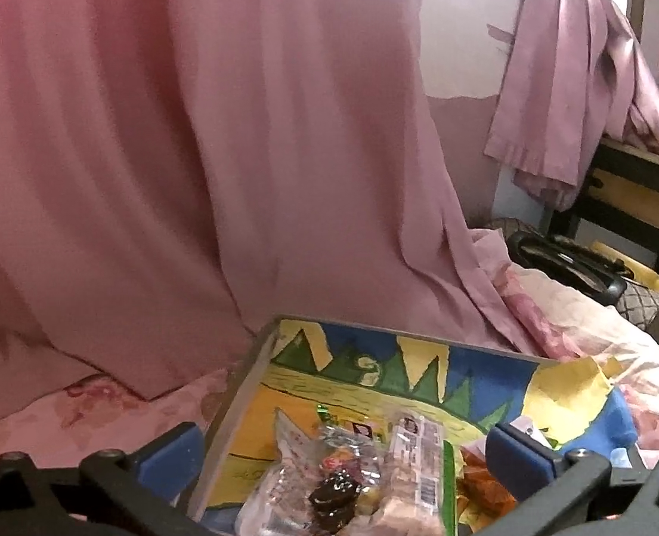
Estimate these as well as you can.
From where the picture was taken, pixel (199, 159) is about 42.5 cm away.
From the lens, pixel (374, 467) is about 27.3 cm away.
As far as I can tell, pixel (2, 84) is 26.2 cm from the camera.
The camera's distance to pixel (207, 264) is greater than its distance to pixel (216, 105) by 9.1 cm.
Pixel (204, 419) appears at a camera distance of 33.4 cm.
Relative to the camera, pixel (90, 150) sits at a depth of 35.1 cm.
